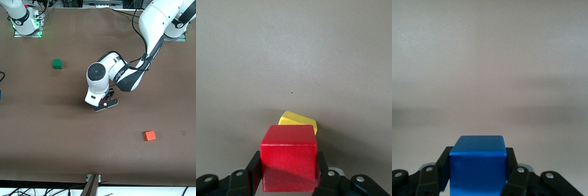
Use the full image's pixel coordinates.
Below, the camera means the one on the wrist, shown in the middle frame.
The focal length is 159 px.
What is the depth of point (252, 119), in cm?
25.4
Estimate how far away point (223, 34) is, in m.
0.244
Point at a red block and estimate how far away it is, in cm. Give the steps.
Location: (288, 157)
Edge pixels: (260, 158), (317, 158)
Size in the image = 317 - 260 = 57 px
True size ≈ 4.9 cm
Depth = focal length · true size / size in the image = 159 · 4.9 / 57 = 13.7 cm
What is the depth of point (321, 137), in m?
0.250
